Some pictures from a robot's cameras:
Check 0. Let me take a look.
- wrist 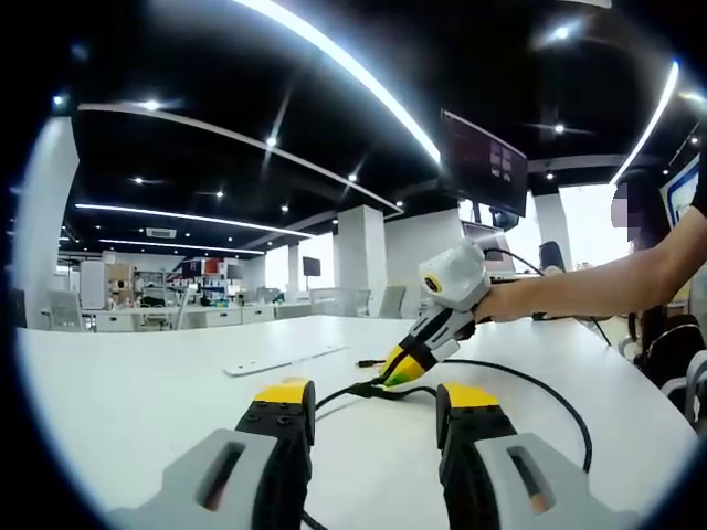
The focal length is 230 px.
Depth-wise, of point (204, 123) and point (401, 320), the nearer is point (401, 320).
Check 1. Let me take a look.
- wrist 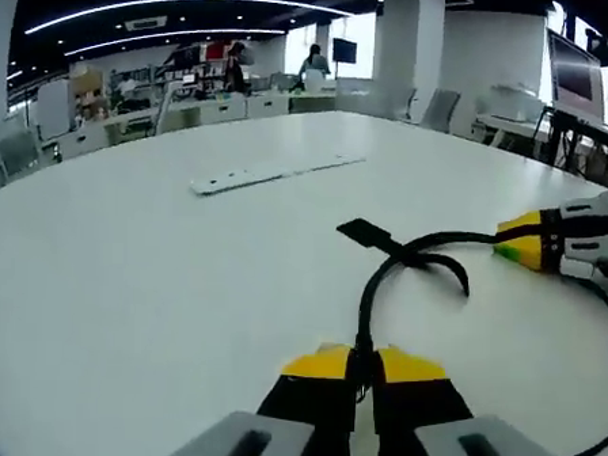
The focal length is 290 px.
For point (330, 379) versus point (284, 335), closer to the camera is point (330, 379).
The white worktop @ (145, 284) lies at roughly 0.7 ft from the camera.
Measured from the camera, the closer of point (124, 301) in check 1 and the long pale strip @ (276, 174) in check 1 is point (124, 301) in check 1.
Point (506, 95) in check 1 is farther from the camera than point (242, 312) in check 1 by 4.5 ft.
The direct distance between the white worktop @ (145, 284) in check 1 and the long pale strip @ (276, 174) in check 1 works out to 0.8 ft.
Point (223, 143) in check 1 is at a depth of 2.0 ft.
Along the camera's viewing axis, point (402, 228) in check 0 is 17.3 ft out.
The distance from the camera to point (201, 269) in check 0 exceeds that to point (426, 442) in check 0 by 11.5 ft.
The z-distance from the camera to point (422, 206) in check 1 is 1.0 ft.
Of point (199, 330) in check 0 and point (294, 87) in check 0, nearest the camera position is point (199, 330) in check 0.
